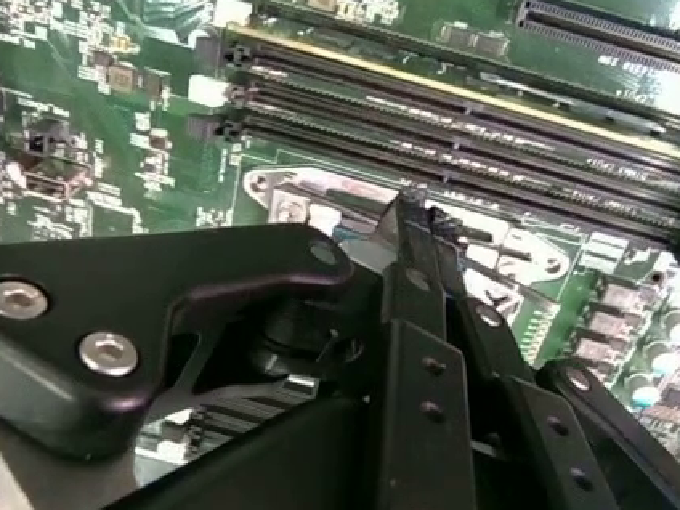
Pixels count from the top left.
Camera-to-spot at pixel (x=618, y=453) range?
(A) 6.8 inches (B) 3.9 inches (C) 11.6 inches (D) 2.3 inches
Answer: (B) 3.9 inches
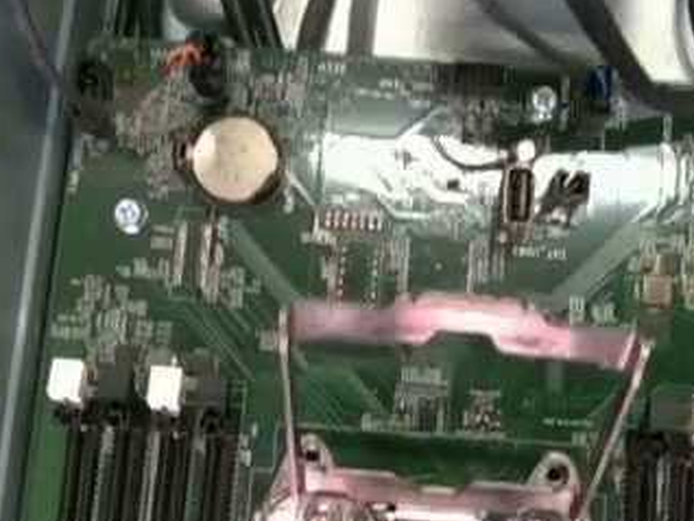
Camera-to-spot at pixel (x=236, y=430) range?
(A) 4.1 inches (B) 7.6 inches
Answer: (B) 7.6 inches
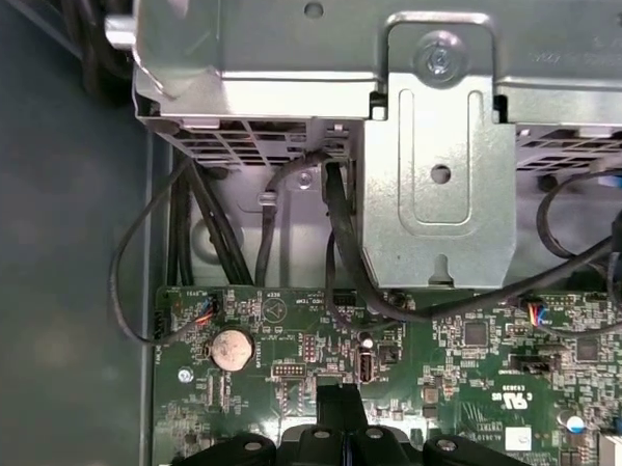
Camera-to-spot at pixel (x=530, y=360) range?
(A) 15.8 inches (B) 4.1 inches (C) 31.1 inches (D) 8.1 inches
Answer: (D) 8.1 inches
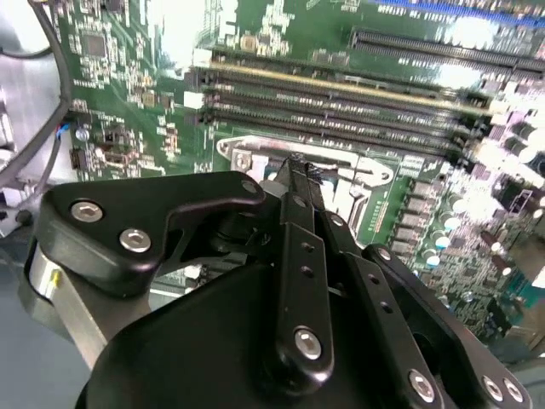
Camera-to-spot at pixel (x=381, y=31) range?
(A) 6.2 inches (B) 4.1 inches
Answer: (A) 6.2 inches
